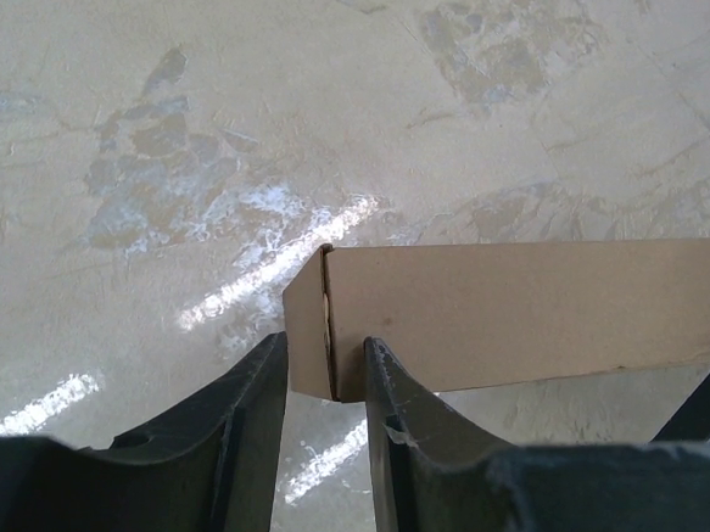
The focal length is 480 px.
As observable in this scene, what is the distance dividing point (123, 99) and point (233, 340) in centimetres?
13.6

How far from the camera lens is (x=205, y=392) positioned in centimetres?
9.7

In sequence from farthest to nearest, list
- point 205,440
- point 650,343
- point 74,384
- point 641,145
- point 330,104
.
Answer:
1. point 641,145
2. point 330,104
3. point 74,384
4. point 650,343
5. point 205,440

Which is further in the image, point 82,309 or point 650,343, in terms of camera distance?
point 82,309

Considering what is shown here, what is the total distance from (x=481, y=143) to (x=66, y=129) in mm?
230

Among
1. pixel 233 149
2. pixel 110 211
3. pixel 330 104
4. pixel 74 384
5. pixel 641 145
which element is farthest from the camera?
pixel 641 145

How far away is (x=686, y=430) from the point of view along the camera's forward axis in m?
0.290

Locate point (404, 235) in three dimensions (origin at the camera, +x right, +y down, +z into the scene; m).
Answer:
(0.028, -0.017, 0.267)

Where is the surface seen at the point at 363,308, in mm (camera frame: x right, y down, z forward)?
(3, 14, 155)

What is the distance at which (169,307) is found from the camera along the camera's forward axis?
8.89 inches

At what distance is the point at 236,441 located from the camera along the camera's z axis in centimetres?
7.9

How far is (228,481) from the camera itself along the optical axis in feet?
0.241

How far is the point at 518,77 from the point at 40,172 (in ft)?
0.936

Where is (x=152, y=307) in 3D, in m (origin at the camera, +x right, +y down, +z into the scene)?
(-0.096, 0.020, 0.224)

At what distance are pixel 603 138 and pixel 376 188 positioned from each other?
0.171 m

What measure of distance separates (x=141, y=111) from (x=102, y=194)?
0.049 metres

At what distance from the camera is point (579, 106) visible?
32.3 cm

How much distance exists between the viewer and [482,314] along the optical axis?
16.3 cm

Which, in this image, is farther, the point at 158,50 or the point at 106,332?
the point at 158,50

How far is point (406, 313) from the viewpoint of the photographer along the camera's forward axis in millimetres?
157

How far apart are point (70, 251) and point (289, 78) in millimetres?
147

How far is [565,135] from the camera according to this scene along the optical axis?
31.4cm
